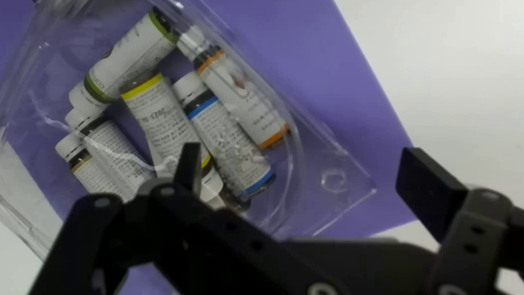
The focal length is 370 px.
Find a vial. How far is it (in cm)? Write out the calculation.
Location: (221, 73)
Edge pixels: (186, 32), (278, 142)
Apparent size = √((278 - 186)² + (142 - 32)²) = 143 px
True size ≈ 7.8 cm
Depth = focal length × true size / apparent size = 370 × 7.8 / 143 = 20.2 cm
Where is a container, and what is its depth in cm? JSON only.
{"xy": [84, 17], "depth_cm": 22.3}
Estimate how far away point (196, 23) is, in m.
0.204
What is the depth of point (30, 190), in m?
0.294
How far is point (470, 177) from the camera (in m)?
0.193
